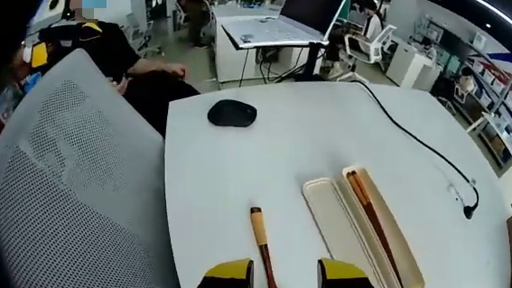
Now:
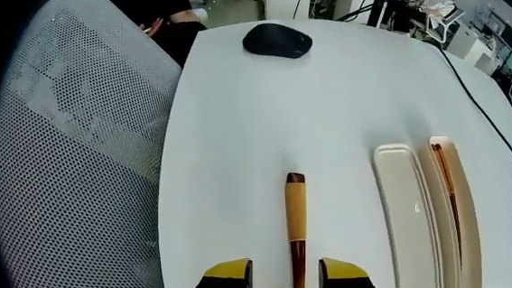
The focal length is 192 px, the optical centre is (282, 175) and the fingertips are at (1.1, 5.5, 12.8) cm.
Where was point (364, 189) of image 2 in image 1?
[299, 212]
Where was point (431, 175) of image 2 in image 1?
[347, 194]
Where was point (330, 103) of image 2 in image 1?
[273, 158]
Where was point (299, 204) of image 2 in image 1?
[260, 225]
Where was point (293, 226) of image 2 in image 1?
[258, 238]
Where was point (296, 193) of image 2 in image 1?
[258, 218]
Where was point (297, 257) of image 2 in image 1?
[264, 255]
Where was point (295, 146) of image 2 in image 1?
[252, 191]
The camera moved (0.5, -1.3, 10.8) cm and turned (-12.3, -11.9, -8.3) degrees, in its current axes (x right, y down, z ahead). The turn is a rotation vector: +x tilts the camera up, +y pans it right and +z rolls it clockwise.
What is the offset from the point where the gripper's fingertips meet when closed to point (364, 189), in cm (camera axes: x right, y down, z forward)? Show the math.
Match in image 1: (299, 212)
Lens distortion: too large to triangulate
Estimated depth ≈ 16.0 cm
Right of the camera ≈ 7.3 cm
Down from the camera ≈ 1.2 cm
From the fingertips = (right, down, depth) - fingertips = (7.3, 1.2, 16.0) - (1.1, 5.5, 12.8) = (6.2, -4.3, 3.2) cm
Between the fingers? no
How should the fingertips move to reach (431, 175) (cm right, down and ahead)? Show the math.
Match in image 1: (347, 194)
Lens distortion: too large to triangulate
Estimated depth ≈ 15.8 cm
Right of the camera ≈ 15.7 cm
Down from the camera ≈ 0.0 cm
From the fingertips = (right, down, depth) - fingertips = (15.7, 0.0, 15.8) - (1.1, 5.5, 12.8) = (14.6, -5.5, 3.0) cm
Between the fingers? no
